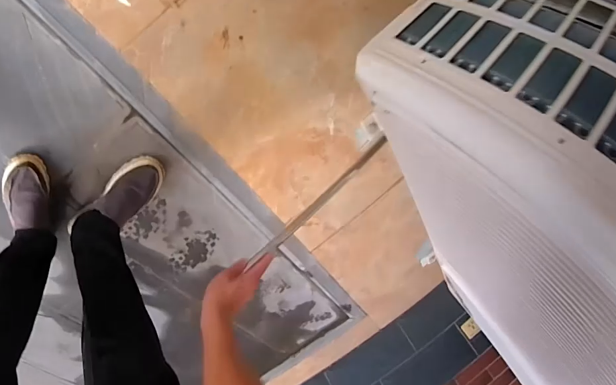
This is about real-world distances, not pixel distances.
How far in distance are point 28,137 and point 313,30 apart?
2.095 ft

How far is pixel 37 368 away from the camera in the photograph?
42.86 inches

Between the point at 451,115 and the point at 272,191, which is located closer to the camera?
the point at 451,115

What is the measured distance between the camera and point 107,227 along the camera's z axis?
0.742 metres

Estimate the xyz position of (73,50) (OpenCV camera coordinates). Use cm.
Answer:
(-41.9, -26.6, 62.1)

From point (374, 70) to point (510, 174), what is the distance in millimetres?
278

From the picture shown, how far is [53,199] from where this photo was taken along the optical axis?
0.749 metres

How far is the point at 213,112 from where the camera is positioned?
81.4cm

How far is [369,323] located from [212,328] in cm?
119.0

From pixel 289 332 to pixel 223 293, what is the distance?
2.949ft

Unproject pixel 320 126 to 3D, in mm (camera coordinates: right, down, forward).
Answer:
(32, -154, 952)

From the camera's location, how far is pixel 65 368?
3.644 ft

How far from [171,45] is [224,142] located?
0.806ft

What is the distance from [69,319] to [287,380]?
1.033m

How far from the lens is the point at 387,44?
0.579 m

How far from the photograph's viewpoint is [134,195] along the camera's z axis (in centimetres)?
81.4

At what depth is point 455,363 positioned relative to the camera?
1520 mm

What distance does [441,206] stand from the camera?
2.279 feet

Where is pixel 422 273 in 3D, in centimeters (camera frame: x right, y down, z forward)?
(48.3, 32.5, 159.9)
